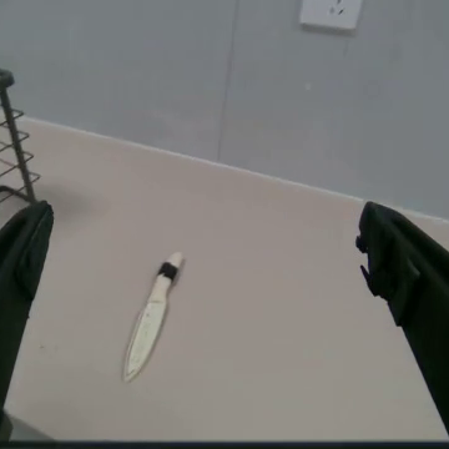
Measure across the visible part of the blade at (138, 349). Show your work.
Real span ≈ 9.5 cm
Endpoints: (127, 380), (157, 303)
Span in pixels = √((157 − 127)² + (380 − 303)²) = 83 px
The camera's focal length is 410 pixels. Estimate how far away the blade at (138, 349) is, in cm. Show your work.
Depth = focal length × real span / span in pixels = 410 × 9.5 / 83 = 46.9 cm
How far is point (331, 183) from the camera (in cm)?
75.8
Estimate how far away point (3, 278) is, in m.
0.087
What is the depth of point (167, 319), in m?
0.481
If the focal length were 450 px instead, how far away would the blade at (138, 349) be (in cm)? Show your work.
Depth = focal length × real span / span in pixels = 450 × 9.5 / 83 = 51.5 cm
